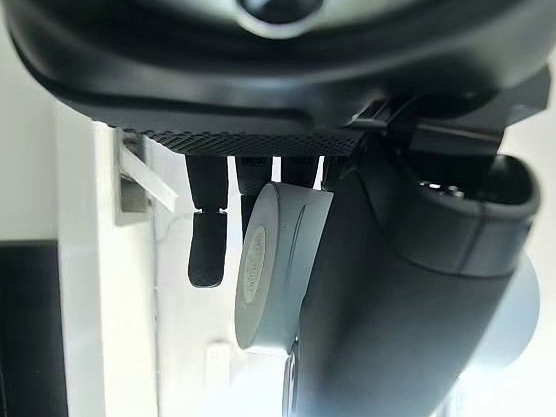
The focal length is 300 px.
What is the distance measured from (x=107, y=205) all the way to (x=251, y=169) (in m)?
0.306

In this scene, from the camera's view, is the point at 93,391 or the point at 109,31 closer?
the point at 109,31

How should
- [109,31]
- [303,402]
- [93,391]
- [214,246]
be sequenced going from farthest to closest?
[93,391] → [214,246] → [303,402] → [109,31]

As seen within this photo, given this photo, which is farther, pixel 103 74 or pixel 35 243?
pixel 35 243

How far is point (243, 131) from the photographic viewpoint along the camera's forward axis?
0.069m

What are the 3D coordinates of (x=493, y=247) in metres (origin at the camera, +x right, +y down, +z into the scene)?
(0.035, 0.006, 0.050)

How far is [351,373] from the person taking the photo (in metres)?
0.070

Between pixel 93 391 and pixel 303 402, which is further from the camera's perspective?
pixel 93 391

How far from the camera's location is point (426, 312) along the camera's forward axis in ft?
0.188

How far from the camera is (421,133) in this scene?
5.3 centimetres

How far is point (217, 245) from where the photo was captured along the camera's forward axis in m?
0.159

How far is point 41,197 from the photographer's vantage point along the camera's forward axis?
0.355 meters

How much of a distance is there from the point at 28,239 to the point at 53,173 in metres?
0.083

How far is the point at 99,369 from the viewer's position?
1.175 feet

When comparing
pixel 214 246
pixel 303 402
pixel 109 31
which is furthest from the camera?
pixel 214 246

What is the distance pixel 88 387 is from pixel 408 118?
448mm

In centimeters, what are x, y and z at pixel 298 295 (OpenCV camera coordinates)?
(0.6, 2.7, 9.4)

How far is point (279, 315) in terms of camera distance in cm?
9.6

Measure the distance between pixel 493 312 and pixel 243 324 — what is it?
0.281 ft

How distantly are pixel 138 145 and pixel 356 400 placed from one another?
20.85 inches

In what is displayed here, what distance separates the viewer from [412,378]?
2.56 inches

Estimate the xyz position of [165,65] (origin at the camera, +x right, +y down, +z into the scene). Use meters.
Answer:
(-0.018, -0.023, 0.049)

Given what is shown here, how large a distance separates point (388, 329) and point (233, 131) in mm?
54
